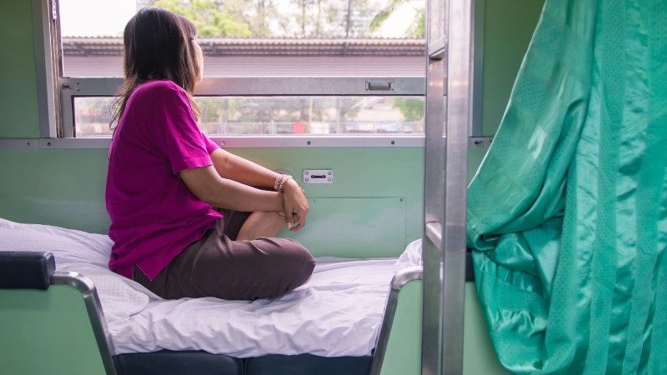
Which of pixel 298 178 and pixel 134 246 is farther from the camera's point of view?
pixel 298 178

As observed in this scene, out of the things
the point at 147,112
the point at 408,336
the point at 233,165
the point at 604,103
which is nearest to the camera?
the point at 604,103

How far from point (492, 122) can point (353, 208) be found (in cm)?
81

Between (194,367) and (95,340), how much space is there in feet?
1.01

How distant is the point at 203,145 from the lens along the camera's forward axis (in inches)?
85.4

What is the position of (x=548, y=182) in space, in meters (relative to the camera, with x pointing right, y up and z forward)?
(0.52, 0.01, 1.46)

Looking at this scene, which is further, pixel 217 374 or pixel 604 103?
pixel 217 374

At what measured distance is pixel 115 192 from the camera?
2.19 metres

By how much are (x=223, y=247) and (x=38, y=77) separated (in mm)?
1483

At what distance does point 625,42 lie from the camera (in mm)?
1399

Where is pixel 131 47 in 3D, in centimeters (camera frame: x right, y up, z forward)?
(-79, 55, 236)

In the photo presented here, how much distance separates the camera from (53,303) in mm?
1783

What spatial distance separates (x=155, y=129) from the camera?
209 cm

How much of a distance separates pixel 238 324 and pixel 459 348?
0.74m

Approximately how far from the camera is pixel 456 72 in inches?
54.4

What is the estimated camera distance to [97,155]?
2914mm

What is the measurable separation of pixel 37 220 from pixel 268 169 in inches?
45.9

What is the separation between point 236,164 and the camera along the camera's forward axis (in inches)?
105

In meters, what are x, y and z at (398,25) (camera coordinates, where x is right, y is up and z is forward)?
(0.33, 0.82, 3.03)

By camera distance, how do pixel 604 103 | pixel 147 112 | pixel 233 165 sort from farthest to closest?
pixel 233 165
pixel 147 112
pixel 604 103

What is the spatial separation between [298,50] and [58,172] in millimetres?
1316

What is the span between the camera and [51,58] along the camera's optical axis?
289 cm

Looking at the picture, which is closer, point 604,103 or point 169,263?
point 604,103
